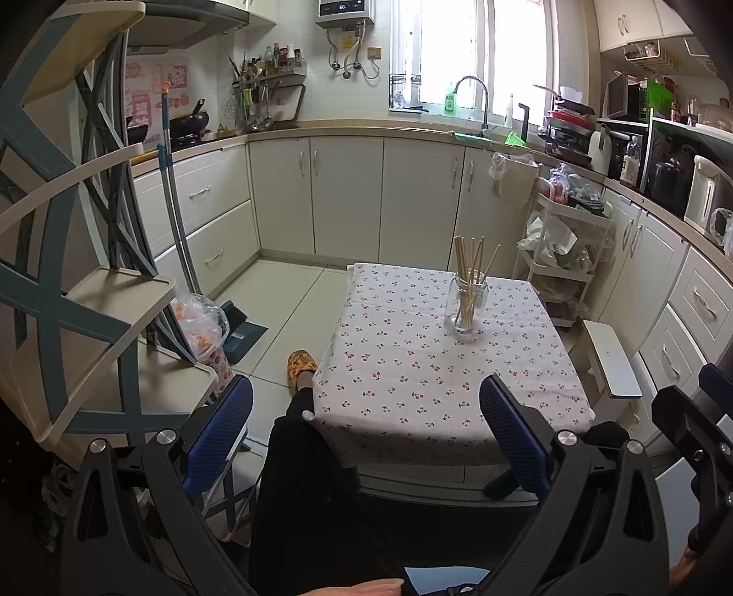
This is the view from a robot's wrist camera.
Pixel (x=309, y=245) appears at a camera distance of 1585 mm.
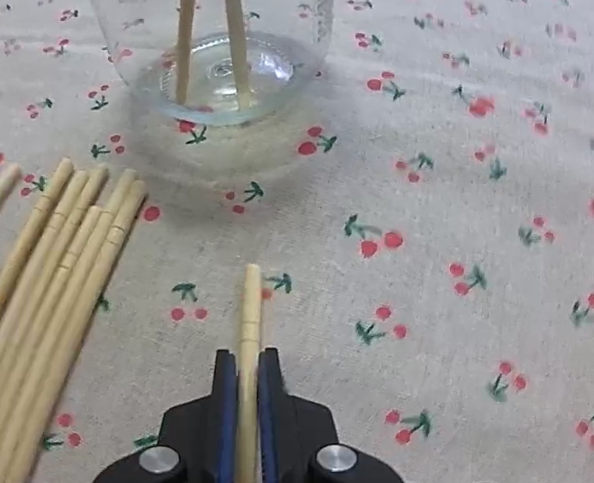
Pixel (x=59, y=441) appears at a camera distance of 117 mm.
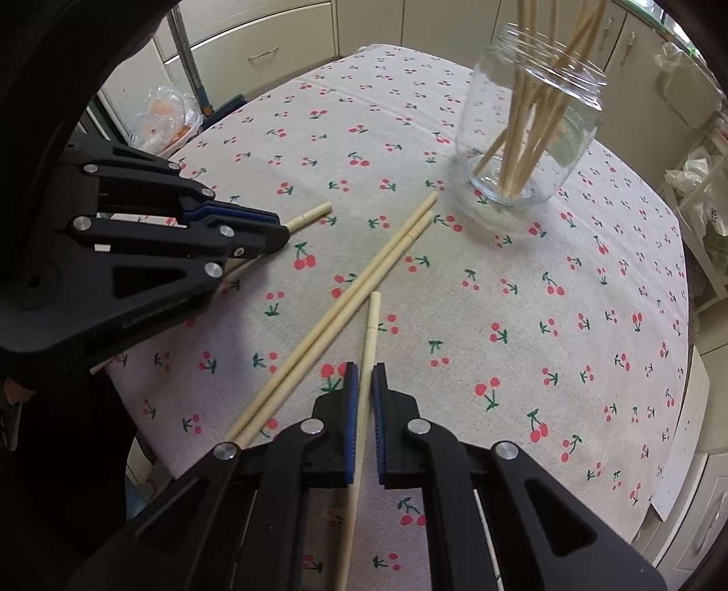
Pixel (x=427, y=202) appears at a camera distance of 166 mm.
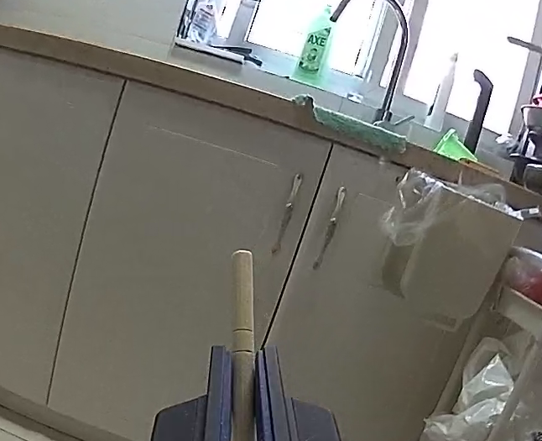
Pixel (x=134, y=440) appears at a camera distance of 962 mm.
